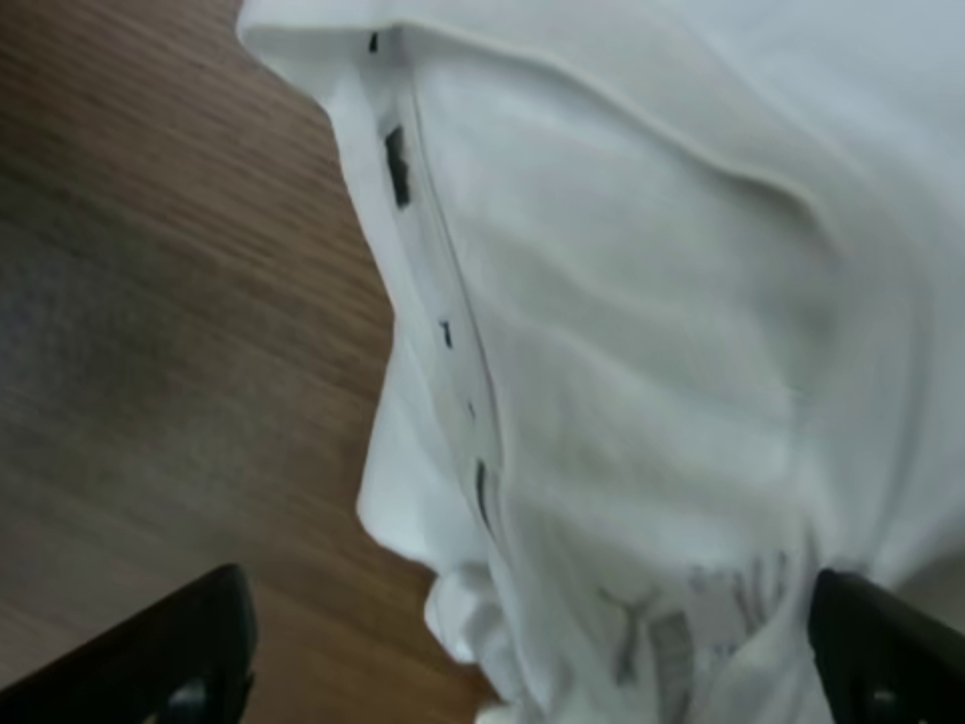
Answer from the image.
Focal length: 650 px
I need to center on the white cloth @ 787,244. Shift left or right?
right
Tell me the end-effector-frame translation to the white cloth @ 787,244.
right by 4.9 cm; up by 3.7 cm; forward by 6.0 cm
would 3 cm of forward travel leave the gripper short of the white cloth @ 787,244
yes
